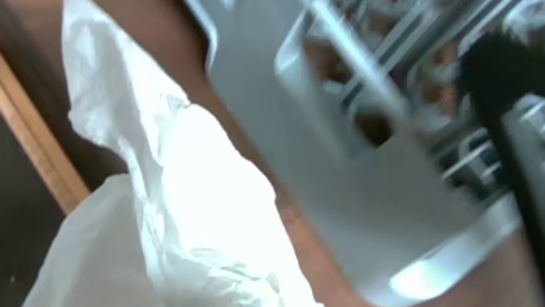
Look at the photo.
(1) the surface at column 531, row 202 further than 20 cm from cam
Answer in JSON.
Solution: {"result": false}
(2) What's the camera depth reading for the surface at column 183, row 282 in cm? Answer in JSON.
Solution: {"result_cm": 8.9}
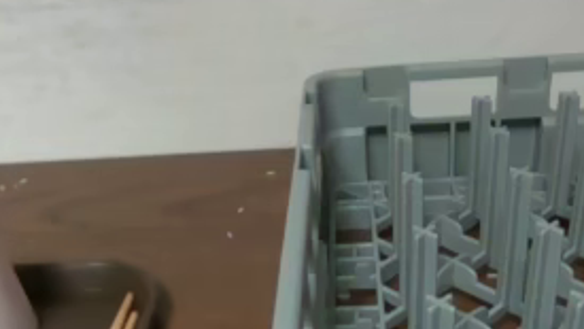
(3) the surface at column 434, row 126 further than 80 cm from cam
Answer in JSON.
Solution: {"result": false}
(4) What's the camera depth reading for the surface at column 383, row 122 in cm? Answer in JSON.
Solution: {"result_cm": 49.5}
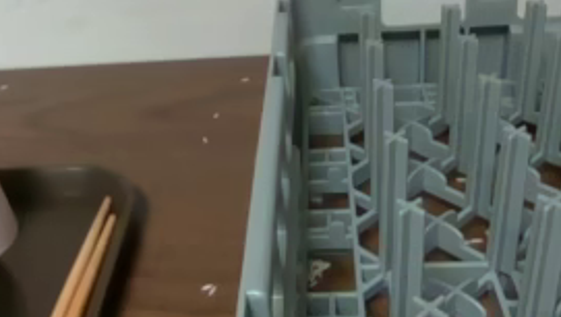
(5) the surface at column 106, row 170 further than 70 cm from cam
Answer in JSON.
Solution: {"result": false}
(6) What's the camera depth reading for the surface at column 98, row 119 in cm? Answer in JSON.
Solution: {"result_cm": 53.2}
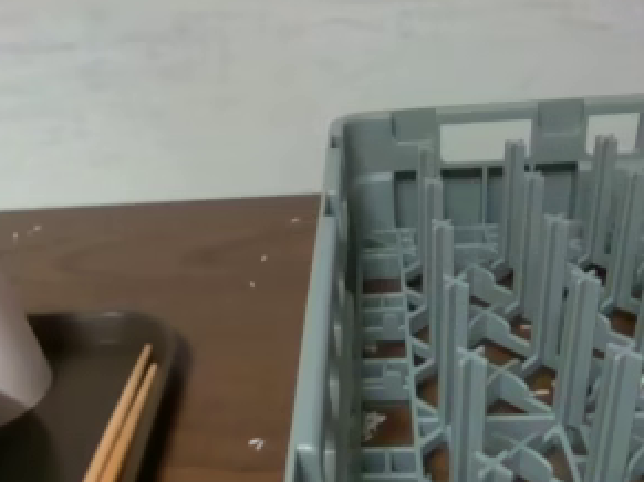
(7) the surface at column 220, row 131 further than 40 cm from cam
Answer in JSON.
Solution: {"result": true}
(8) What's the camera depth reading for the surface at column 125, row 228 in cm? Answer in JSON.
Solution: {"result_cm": 59.0}
